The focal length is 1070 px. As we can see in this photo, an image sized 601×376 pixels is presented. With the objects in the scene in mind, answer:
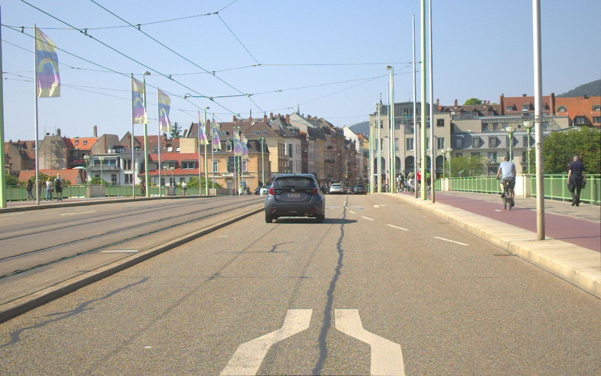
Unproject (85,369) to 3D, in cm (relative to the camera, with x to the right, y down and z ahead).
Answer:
(-165, 142, 832)

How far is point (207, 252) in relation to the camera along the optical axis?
20.3m

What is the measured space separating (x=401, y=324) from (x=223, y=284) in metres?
4.34

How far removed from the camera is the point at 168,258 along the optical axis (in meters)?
18.7

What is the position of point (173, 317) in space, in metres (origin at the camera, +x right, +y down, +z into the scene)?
(-1.31, 1.39, 11.24)

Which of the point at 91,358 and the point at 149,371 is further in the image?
the point at 91,358

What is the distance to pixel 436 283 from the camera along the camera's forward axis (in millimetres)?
14729

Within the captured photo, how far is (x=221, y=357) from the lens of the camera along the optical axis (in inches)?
350

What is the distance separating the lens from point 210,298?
12949 millimetres

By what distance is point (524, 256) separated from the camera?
63.6ft

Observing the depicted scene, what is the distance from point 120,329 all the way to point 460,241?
14.1 meters

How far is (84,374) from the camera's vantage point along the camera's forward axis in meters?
8.18

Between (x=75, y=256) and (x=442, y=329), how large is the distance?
9.52m

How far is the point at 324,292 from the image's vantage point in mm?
13664

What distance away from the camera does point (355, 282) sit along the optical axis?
14.8 metres

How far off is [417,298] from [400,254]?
6679 millimetres

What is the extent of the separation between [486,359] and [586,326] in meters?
2.40

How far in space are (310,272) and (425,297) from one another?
3.59 metres

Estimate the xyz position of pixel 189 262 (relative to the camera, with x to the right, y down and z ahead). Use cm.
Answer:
(-182, 130, 1794)

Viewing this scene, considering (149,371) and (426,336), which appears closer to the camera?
(149,371)

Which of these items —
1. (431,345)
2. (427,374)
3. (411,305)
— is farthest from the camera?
(411,305)

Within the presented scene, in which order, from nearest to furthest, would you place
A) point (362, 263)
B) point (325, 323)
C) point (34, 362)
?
1. point (34, 362)
2. point (325, 323)
3. point (362, 263)
